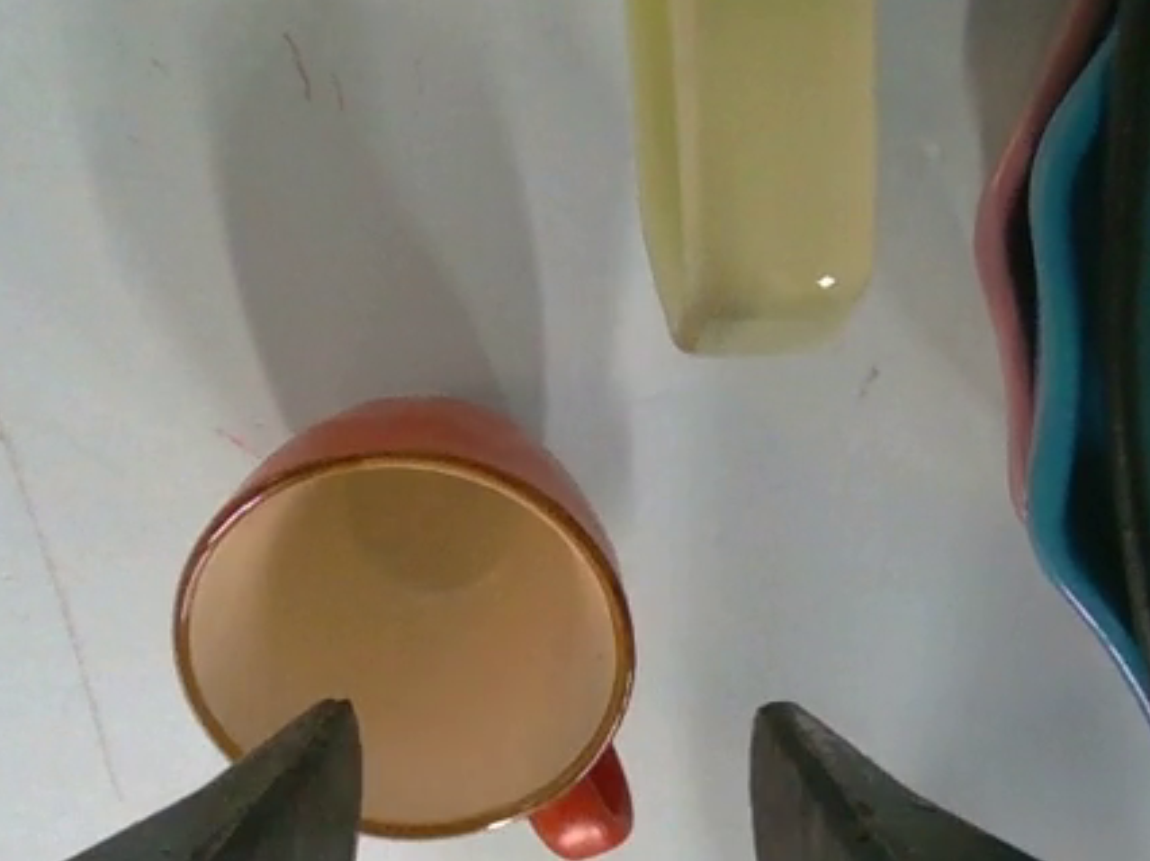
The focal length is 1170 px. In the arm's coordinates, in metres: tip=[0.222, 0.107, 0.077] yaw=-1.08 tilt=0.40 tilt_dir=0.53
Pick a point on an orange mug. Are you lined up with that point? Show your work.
Orange mug: pixel (406, 627)
Going straight down, the gripper lands at: (558, 603)
Error right in the picture ≈ -0.025 m
Error up in the picture ≈ -0.008 m
Picture right, in the arm's axes = (cos(yaw), sin(yaw)) = (cos(-1.08), sin(-1.08)) = (0.471, -0.882)
Picture up, in the arm's axes = (-sin(yaw), cos(yaw)) = (0.882, 0.471)
Move = error right × picture right + error up × picture up = -0.025 × (0.471, -0.882) + (-0.008) × (0.882, 0.471) = (-0.019, 0.018) m
Target = tip + move = (0.222, 0.107) + (-0.019, 0.018) = (0.203, 0.125) m
Distance to move = √((-0.019)² + 0.018²) = 0.026 m
Lined up (within 0.02 m)? 0.026 ≥ 0.02, so no
